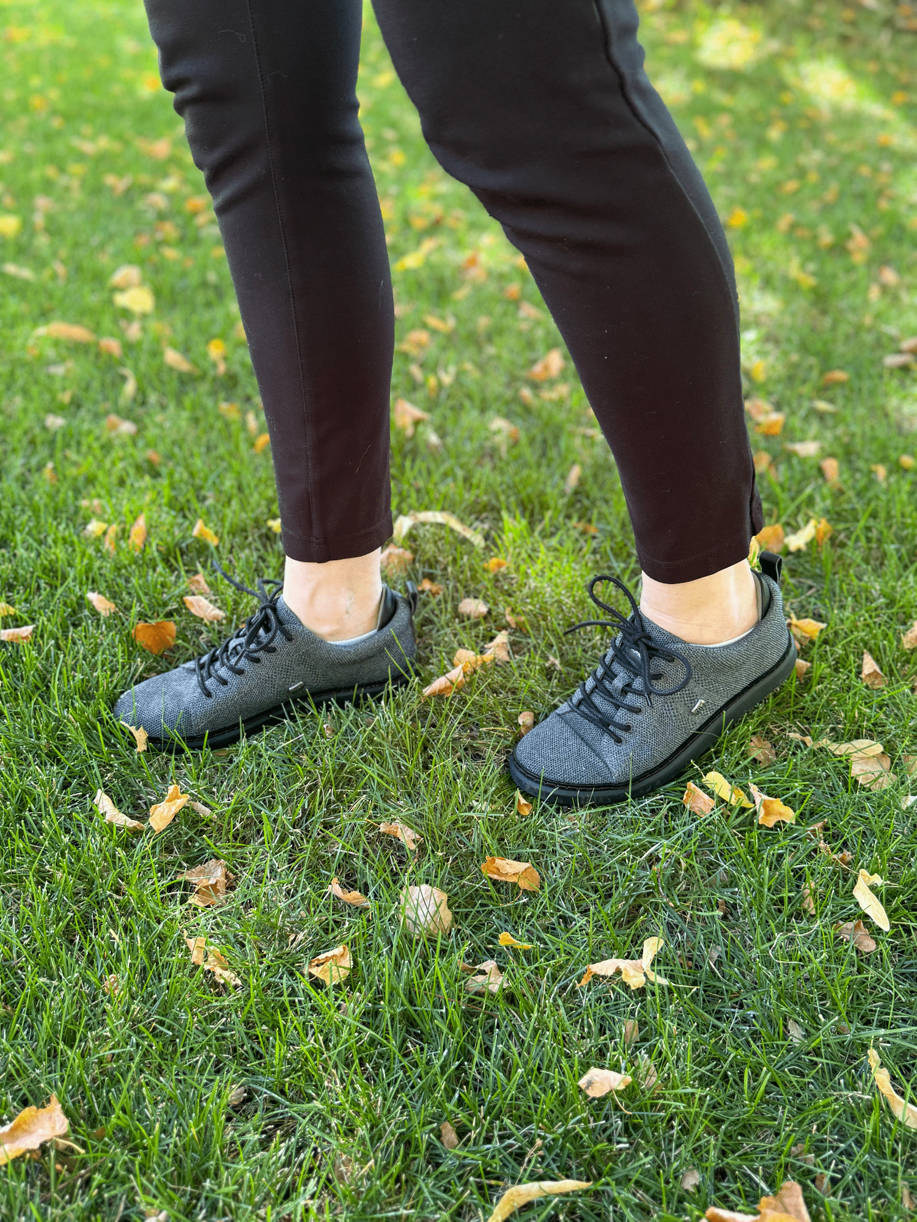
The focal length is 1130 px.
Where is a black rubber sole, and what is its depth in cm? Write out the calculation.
Position in the image: (666, 765)
Endpoints: (534, 797), (791, 672)
Apparent span = sqrt((791 - 534)^2 + (797 - 672)^2) = 286 px
Physical span ≈ 21.4 cm
Distance from the camera = focal length * physical span / apparent span = 1130 * 21.4 / 286 = 84.6 cm
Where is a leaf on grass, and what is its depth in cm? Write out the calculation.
Position in the image: (434, 520)
Endpoints: (395, 520), (483, 536)
Apparent span = sqrt((483 - 395)^2 + (536 - 520)^2) = 89 px
Physical span ≈ 9.0 cm
Distance from the camera = focal length * physical span / apparent span = 1130 * 9.0 / 89 = 114.3 cm
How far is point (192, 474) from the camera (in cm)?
122.9
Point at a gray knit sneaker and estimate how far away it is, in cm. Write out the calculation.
Position in the image: (270, 673)
Endpoints: (121, 720), (412, 629)
Apparent span = sqrt((412 - 121)^2 + (720 - 629)^2) = 305 px
Physical span ≈ 24.2 cm
Distance from the camera = focal length * physical span / apparent span = 1130 * 24.2 / 305 = 89.7 cm
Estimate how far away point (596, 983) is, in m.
0.724
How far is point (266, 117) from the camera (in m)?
0.752
